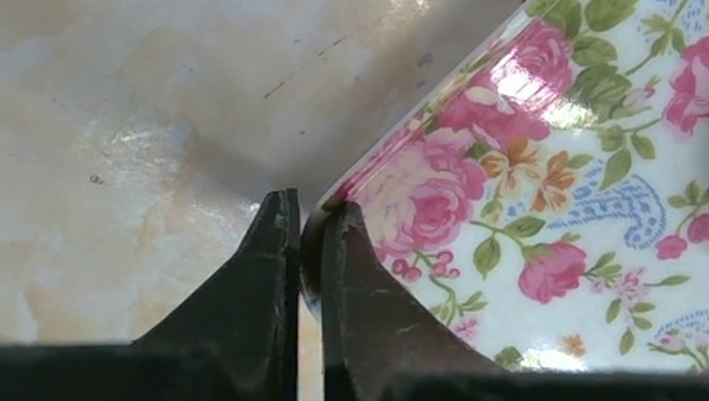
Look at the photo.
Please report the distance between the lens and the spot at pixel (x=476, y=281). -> ~16.4 centimeters.
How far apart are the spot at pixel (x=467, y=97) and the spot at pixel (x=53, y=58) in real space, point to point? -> ~7.9 centimeters.
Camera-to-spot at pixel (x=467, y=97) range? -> ~14.2 centimeters.
